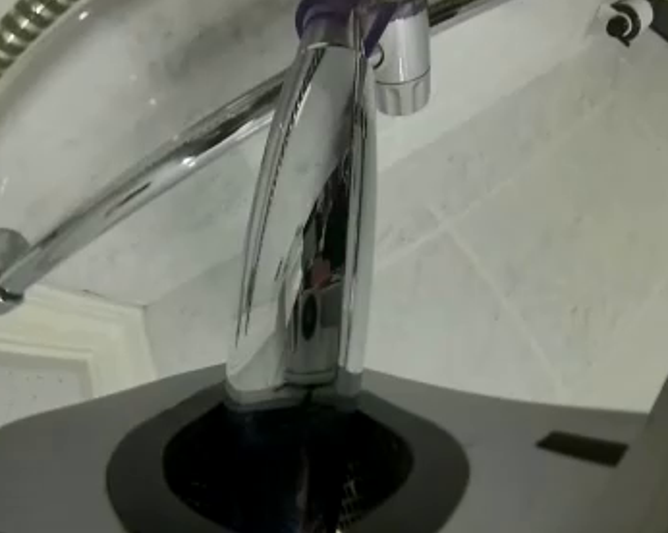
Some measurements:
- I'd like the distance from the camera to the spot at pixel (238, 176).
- 23.8 cm
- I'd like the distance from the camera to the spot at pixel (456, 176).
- 33.0 cm
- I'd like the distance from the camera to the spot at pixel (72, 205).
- 15.9 cm
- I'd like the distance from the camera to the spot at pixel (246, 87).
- 16.4 cm
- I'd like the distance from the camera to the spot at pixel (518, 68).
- 33.8 cm
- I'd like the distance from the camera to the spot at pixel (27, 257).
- 12.2 cm
